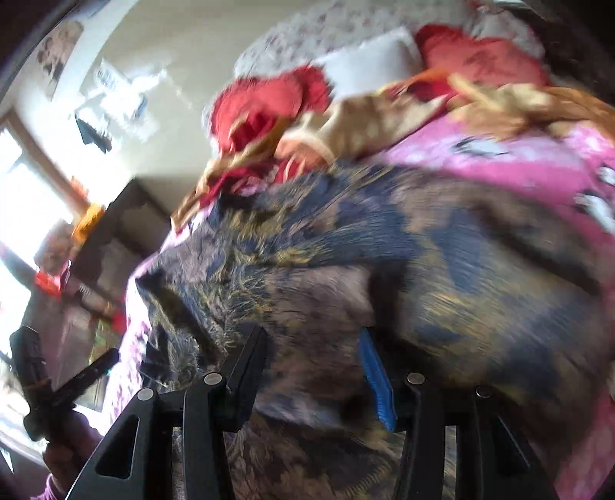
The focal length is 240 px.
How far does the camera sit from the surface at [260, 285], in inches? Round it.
Depth: 7 inches.

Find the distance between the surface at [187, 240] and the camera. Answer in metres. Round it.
It's 0.27 metres away.

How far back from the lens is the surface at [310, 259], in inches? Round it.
The surface at [310, 259] sits about 7 inches away.

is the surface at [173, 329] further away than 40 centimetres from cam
No.

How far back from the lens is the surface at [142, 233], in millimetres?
Estimated at 1705 millimetres.

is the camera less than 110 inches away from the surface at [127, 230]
Yes.

